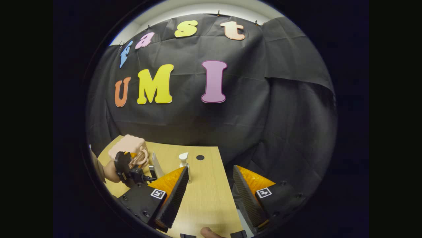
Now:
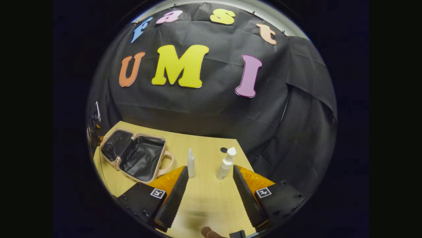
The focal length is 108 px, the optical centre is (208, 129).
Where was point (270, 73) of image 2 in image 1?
[241, 71]
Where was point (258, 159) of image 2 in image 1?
[250, 165]
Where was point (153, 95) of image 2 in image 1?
[140, 113]
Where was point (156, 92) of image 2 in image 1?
[141, 110]
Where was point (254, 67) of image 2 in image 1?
[217, 71]
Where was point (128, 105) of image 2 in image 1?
[122, 122]
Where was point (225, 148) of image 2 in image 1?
[202, 156]
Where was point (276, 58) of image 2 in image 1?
[246, 53]
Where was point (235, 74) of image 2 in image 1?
[199, 83]
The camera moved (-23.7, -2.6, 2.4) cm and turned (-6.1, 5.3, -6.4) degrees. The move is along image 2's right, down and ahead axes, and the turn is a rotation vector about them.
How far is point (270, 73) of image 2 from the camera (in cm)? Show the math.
Match in image 1: (241, 71)
Lens distortion: too large to triangulate
Depth by eye ≈ 62.2 cm
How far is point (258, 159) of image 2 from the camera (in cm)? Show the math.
Match in image 1: (250, 165)
Lens distortion: too large to triangulate
Depth by eye ≈ 104.5 cm
